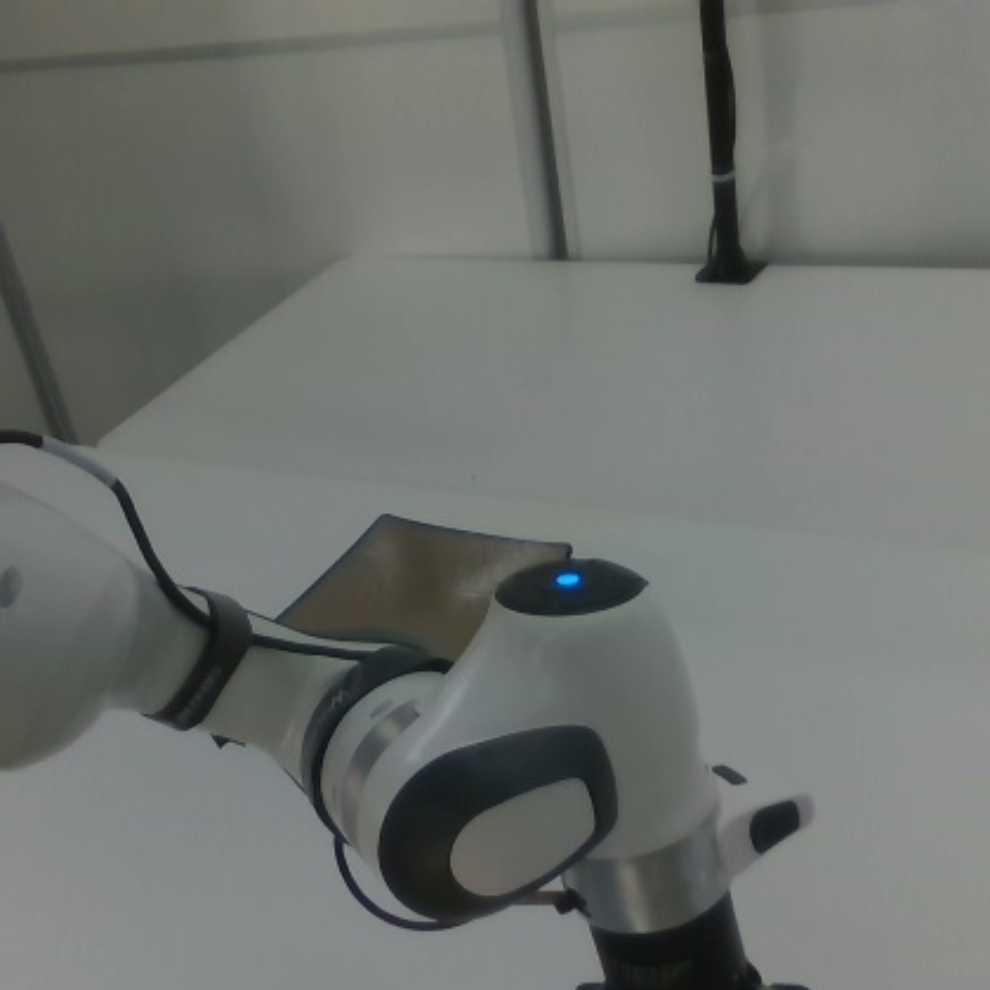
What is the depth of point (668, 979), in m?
0.709
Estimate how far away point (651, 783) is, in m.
0.656
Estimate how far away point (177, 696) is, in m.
0.659
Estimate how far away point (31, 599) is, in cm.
50.0
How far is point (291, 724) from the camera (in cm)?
69.8
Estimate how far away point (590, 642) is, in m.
0.624
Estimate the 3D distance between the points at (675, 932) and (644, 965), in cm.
2.3
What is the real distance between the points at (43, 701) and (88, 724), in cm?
4.1
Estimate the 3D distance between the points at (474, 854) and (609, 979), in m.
0.170
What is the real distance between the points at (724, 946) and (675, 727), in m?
0.137
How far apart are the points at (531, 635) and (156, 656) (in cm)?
16.8
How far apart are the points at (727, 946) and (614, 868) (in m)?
0.089
